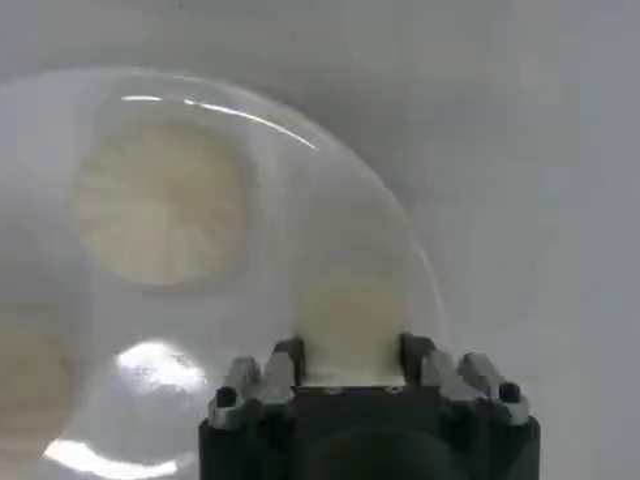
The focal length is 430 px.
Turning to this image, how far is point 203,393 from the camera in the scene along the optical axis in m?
0.228

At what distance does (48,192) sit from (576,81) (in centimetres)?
34.4

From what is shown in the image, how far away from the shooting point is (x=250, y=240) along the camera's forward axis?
0.233 meters

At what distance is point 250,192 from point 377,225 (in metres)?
0.072

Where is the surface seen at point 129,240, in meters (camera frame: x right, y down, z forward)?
(-0.097, 0.000, 0.219)

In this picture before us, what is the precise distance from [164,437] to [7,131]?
166mm

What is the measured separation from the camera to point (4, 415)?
204 mm

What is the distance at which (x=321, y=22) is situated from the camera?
0.856ft

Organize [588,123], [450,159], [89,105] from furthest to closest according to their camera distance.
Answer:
[588,123] → [450,159] → [89,105]

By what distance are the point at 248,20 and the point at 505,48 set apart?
175mm

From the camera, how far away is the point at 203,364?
228mm

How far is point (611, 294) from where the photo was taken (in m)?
0.297

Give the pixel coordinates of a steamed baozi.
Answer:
(353, 313)

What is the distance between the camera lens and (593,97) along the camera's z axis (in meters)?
0.305

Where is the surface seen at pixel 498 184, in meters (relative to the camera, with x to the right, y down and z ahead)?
(0.120, -0.037, 0.282)

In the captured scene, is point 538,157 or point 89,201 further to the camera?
point 538,157

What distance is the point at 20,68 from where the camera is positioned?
0.725 ft

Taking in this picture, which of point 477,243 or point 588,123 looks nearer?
point 477,243
